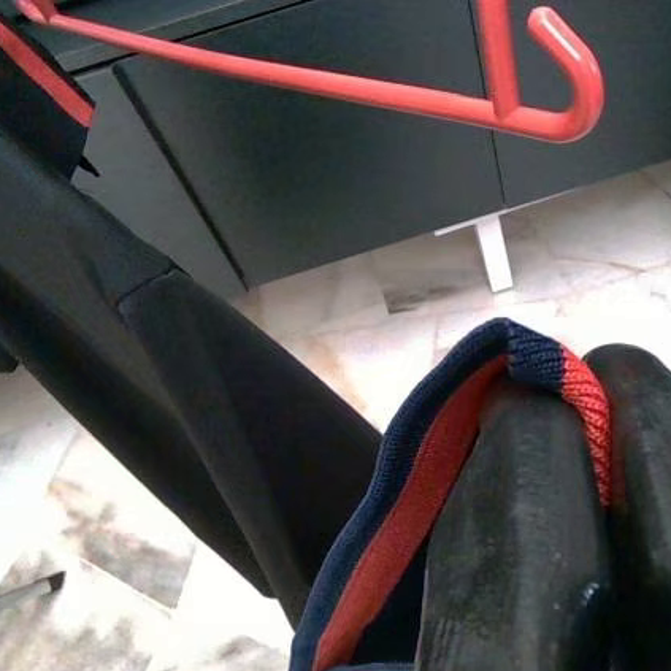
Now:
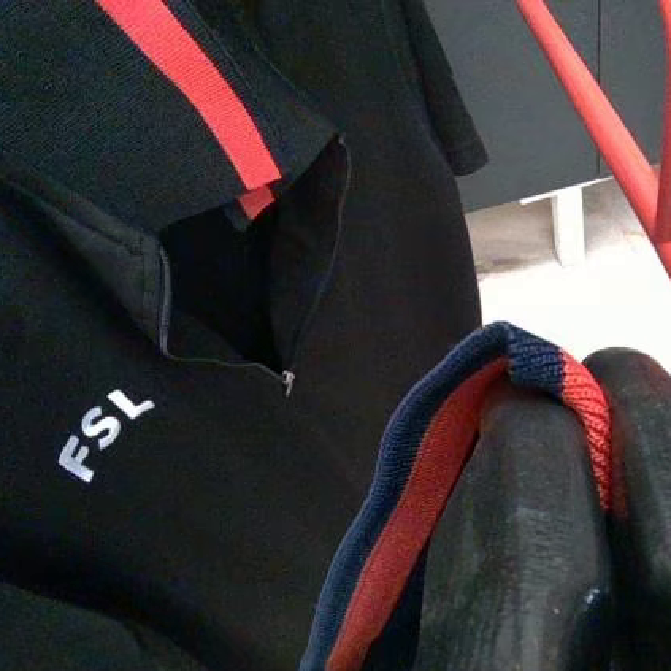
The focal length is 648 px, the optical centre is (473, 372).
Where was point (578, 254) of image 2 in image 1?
[506, 279]
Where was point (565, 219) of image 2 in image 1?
[488, 246]
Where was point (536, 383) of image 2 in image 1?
on the gripper
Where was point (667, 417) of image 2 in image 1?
on the gripper
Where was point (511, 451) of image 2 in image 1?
on the gripper
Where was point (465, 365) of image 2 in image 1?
on the gripper
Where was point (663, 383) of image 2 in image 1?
on the gripper
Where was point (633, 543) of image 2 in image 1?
on the gripper
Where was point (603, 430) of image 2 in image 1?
on the gripper
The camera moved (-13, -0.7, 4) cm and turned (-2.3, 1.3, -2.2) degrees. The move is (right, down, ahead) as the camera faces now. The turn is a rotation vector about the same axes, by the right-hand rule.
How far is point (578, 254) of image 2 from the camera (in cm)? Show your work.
In image 1: (506, 279)
Lens distortion: small
With the camera's turn undone = (506, 279) rotated by (2.3, -1.3, 2.2) degrees = (496, 253)
Shift in x = 496 − 578 = -82 px
Pixels from centre = 496 − 473 = 23 px
Depth = (focal length × move right − pixels from centre × move ahead) / shift = (648 × (-13) − 23 × 4) / (-82) = (-8424 − 92) / (-82) = -8516 / (-82) = 103.9 cm
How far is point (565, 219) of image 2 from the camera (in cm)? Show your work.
In image 1: (488, 246)
Lens distortion: small
With the camera's turn undone = (488, 246) rotated by (2.3, -1.3, 2.2) degrees = (479, 219)
Shift in x = 479 − 565 = -86 px
Pixels from centre = 479 − 473 = 6 px
Depth = (focal length × move right − pixels from centre × move ahead) / shift = (648 × (-13) − 6 × 4) / (-86) = (-8424 − 24) / (-86) = -8448 / (-86) = 98.2 cm
